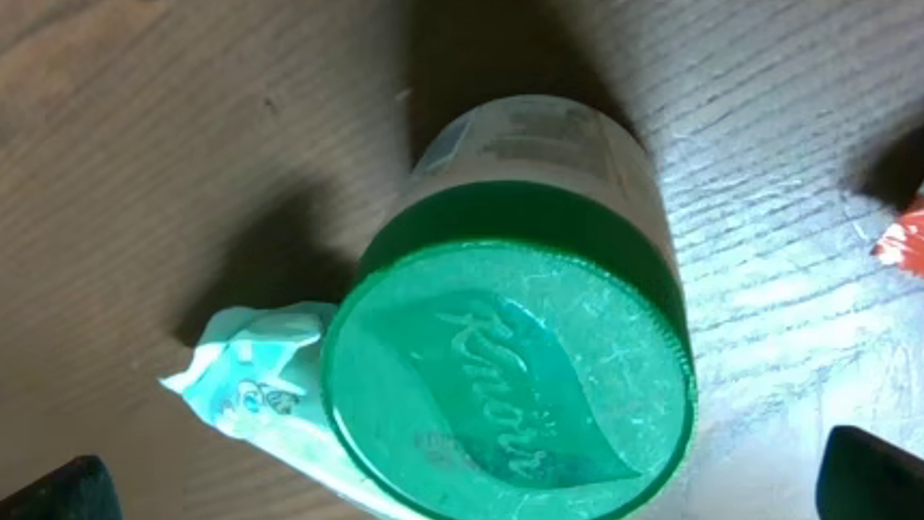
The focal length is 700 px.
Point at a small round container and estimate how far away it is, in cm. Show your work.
Position in the image: (512, 381)
Edges: (325, 346), (683, 297)
Size in pixels = sqrt((683 - 325)^2 + (346 - 297)^2) = 361 px
Actual size ≈ 6.0 cm
Depth = focal length * actual size / size in pixels = 700 * 6.0 / 361 = 11.6 cm
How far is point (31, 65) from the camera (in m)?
0.201
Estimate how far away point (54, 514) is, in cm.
8.0
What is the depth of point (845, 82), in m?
0.164
